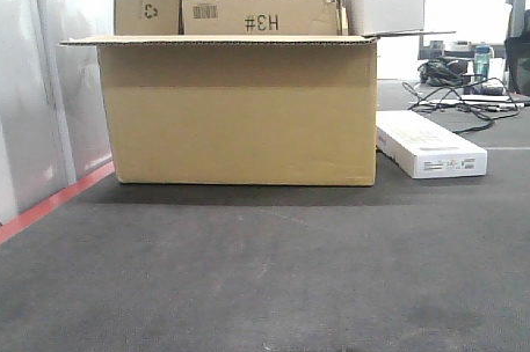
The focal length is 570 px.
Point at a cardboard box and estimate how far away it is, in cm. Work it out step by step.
Position in the image: (239, 109)
Opposite edges: (106, 110), (375, 110)
Size in the image = 375 − 106 = 269 px
Real size ≈ 43.6 cm
Distance = focal length × real size / size in the image = 570 × 43.6 / 269 = 92.4 cm
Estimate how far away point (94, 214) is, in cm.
83.1
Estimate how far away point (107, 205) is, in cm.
87.5
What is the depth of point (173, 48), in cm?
88.6
